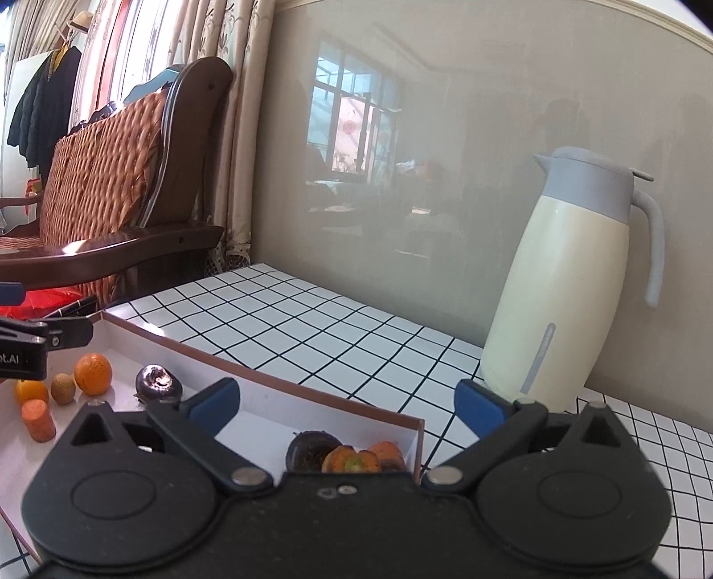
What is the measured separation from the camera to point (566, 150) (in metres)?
0.241

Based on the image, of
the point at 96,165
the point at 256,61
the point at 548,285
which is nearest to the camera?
the point at 548,285

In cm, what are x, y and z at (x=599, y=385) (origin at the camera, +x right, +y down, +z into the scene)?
(35.3, 11.9, 35.8)

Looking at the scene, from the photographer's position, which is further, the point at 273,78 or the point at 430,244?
the point at 273,78

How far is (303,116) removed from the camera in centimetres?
51.7

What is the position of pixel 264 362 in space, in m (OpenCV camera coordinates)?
(-0.087, 0.063, 0.335)

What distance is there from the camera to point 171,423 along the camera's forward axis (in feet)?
0.231

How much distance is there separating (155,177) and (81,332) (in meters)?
0.455

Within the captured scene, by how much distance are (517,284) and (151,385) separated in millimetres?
348

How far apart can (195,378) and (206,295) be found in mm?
218

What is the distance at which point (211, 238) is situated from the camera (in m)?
0.571

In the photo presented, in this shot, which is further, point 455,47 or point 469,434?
point 455,47

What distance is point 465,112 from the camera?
378 mm

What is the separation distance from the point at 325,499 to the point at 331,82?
583mm

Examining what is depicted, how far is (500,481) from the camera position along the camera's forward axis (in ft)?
0.170

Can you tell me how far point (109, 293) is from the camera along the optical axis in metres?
0.519

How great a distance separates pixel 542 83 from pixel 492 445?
0.455m

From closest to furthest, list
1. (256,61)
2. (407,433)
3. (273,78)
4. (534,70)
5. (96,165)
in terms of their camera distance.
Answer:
(407,433), (534,70), (256,61), (273,78), (96,165)

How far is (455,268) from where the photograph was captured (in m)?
0.449

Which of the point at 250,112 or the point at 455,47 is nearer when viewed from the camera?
the point at 455,47

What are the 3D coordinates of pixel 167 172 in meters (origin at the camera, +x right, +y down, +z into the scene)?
(-0.319, -0.228, 0.491)

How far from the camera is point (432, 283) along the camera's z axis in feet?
1.553

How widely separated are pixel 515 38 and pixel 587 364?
0.424 meters
